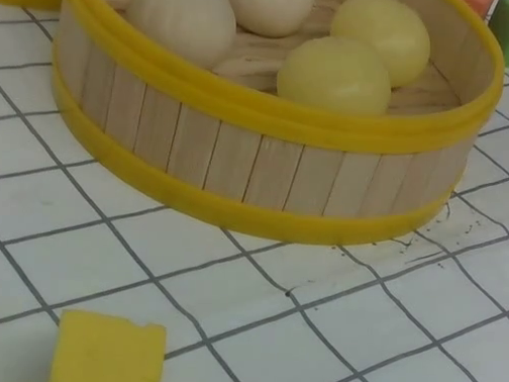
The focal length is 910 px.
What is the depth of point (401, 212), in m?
0.420
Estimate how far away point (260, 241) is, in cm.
40.1
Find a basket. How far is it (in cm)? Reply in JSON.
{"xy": [276, 169], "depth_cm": 38.2}
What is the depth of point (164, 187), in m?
0.396
